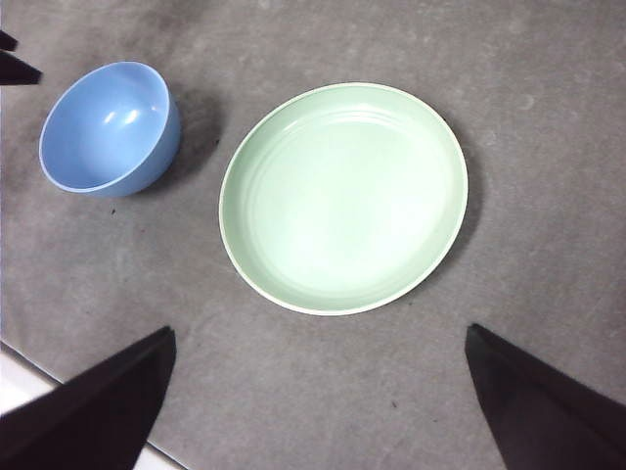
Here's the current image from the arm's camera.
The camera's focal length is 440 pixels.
[INFO] distant one of the bowl located at 109,128, pixel 59,405: bowl located at 109,128
[INFO] plate visible: Yes
[INFO] Euclidean distance pixel 92,311 to pixel 261,311 (centimeters): 16.2
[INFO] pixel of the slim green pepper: Not visible
